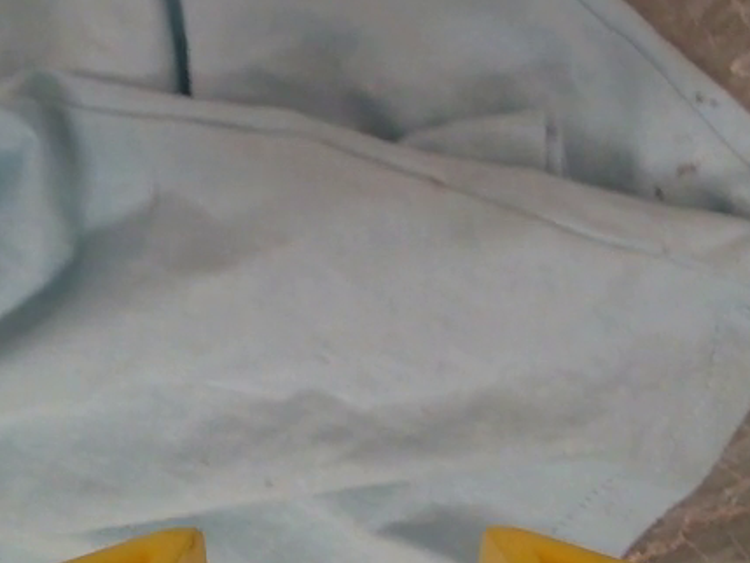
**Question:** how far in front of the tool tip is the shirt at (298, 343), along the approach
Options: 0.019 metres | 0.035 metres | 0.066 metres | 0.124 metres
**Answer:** 0.066 metres

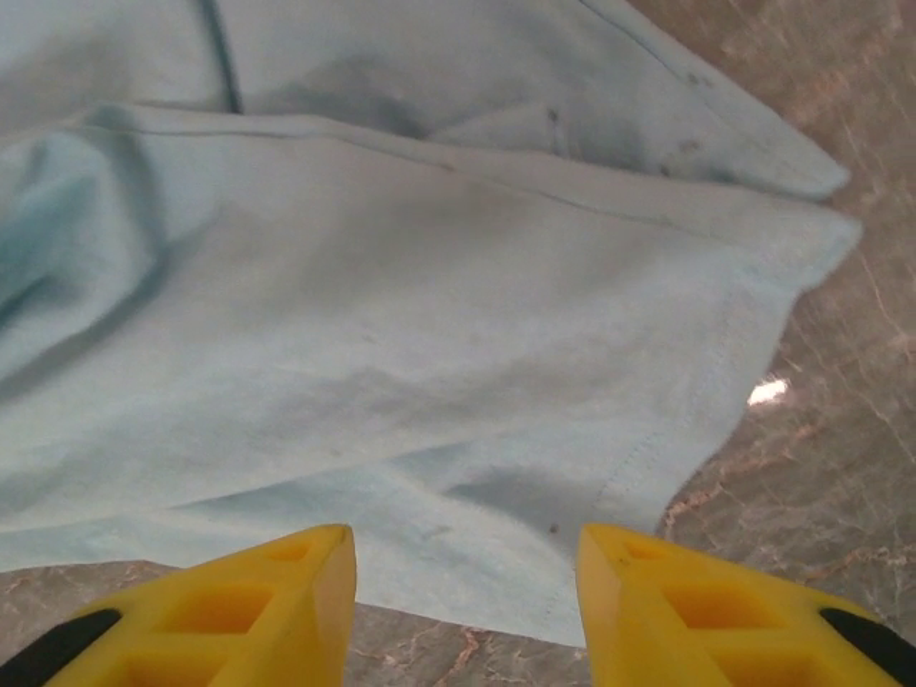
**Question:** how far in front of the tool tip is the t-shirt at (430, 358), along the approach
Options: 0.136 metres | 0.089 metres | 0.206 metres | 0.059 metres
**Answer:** 0.059 metres

